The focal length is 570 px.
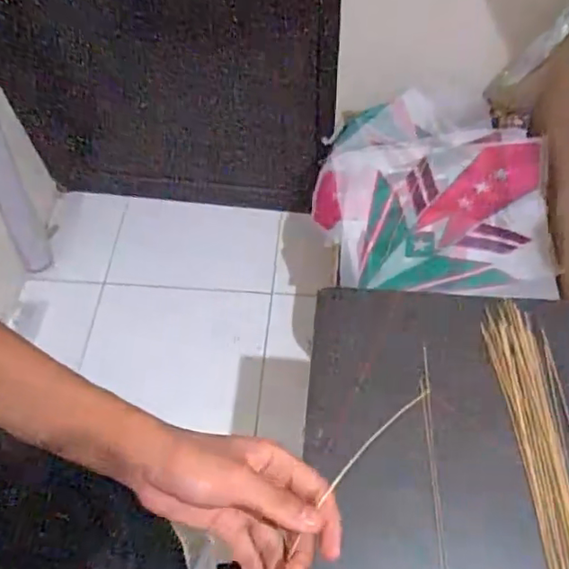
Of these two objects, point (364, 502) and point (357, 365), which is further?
point (357, 365)

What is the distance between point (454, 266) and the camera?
1.132 metres

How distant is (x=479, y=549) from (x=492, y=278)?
0.578m

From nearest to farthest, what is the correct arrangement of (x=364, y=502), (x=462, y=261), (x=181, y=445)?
(x=181, y=445), (x=364, y=502), (x=462, y=261)

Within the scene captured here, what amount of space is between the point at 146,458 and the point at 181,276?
4.490 ft

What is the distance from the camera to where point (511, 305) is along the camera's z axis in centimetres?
77.5

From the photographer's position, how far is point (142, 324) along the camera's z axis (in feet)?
5.592

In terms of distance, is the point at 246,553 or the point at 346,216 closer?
the point at 246,553

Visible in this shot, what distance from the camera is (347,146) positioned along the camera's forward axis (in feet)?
4.292

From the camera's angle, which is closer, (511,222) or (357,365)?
(357,365)

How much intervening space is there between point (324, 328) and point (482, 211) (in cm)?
57.4

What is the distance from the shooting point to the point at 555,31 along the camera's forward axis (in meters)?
0.997

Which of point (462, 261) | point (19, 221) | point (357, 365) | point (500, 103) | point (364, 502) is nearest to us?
point (364, 502)

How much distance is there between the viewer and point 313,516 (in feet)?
1.245

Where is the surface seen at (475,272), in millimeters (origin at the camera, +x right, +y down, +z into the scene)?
(369, -22, 1108)

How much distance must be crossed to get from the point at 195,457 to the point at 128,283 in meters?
1.396

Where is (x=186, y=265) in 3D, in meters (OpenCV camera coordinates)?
(-0.302, -0.058, 1.766)

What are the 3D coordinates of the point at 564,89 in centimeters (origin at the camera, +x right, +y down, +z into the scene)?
(56.2, -39.2, 117.0)

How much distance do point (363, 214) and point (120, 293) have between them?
84.9 centimetres

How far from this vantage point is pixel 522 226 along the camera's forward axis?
1128mm

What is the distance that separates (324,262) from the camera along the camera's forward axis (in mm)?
1680

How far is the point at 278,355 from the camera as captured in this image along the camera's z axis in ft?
5.361

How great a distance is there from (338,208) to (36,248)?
931 mm
